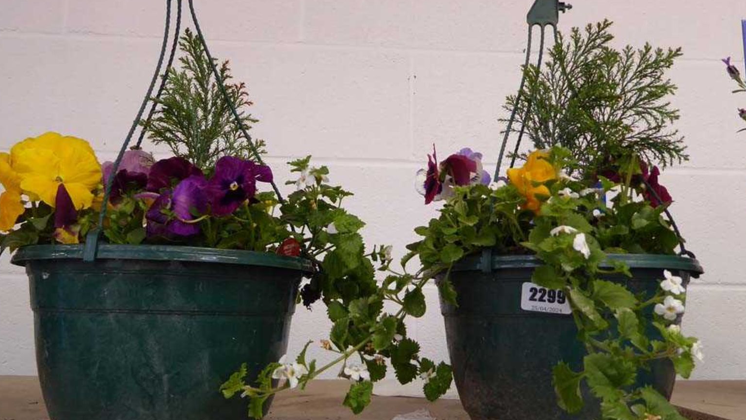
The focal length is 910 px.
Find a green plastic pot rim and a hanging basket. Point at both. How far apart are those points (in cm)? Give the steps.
Green plastic pot rim: at (163, 254), depth ≈ 73.3 cm
Hanging basket: at (156, 299), depth ≈ 74.4 cm
Offset in the image plane ≈ 3.8 cm
Depth offset = 74.4 − 73.3 = 1.1 cm
Straight-line distance = √(offset in the image plane² + depth offset²) = √(3.8² + 1.1²) = 4.0 cm
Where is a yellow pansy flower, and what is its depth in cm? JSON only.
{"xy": [43, 174], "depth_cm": 76.9}
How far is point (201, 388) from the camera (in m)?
0.75
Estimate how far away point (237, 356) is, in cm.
76.6
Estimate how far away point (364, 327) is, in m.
0.79
